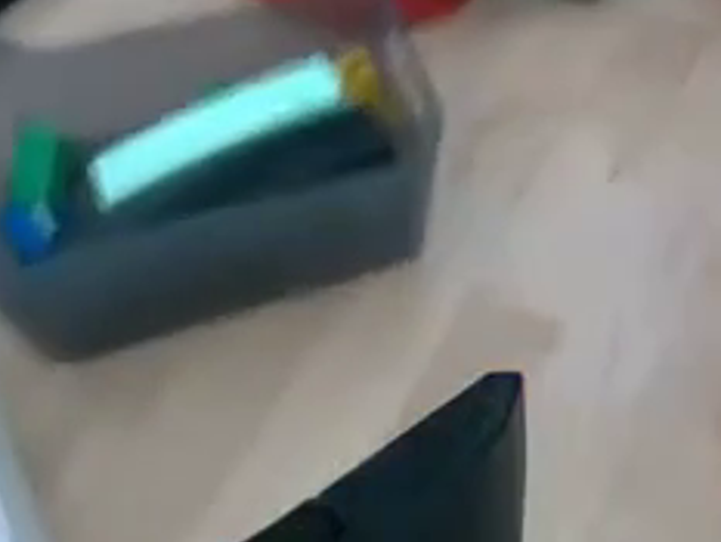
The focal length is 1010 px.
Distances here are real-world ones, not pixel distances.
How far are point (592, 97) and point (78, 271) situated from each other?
0.27 m

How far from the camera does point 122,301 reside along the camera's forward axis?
43.1cm

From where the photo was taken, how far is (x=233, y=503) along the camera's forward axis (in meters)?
0.42

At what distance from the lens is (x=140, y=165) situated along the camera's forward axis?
1.521 feet

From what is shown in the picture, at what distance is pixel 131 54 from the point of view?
495 millimetres

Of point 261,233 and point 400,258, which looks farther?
point 400,258

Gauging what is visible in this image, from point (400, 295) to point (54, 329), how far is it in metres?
0.14

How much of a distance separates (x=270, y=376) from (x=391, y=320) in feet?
0.18

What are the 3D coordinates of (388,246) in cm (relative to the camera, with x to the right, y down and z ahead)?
(1.4, -1.1, 45.9)

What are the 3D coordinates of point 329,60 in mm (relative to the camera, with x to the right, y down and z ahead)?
(-12, -97, 477)

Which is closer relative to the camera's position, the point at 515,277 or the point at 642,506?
the point at 642,506

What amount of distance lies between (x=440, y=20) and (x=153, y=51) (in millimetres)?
157

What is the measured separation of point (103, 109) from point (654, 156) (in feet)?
0.88

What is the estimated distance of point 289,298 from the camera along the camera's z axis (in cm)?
47.2

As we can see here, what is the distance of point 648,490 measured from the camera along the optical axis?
403 mm

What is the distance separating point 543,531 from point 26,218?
0.26m

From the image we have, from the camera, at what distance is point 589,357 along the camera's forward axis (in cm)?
43.9

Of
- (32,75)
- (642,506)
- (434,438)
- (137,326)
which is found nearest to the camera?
(434,438)

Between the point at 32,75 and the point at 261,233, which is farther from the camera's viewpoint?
the point at 32,75

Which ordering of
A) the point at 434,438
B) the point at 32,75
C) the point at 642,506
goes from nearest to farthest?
1. the point at 434,438
2. the point at 642,506
3. the point at 32,75

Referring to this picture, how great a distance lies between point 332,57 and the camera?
0.49 m

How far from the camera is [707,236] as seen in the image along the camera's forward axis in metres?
0.47

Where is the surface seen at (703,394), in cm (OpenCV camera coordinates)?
(15.0, 5.5, 42.3)
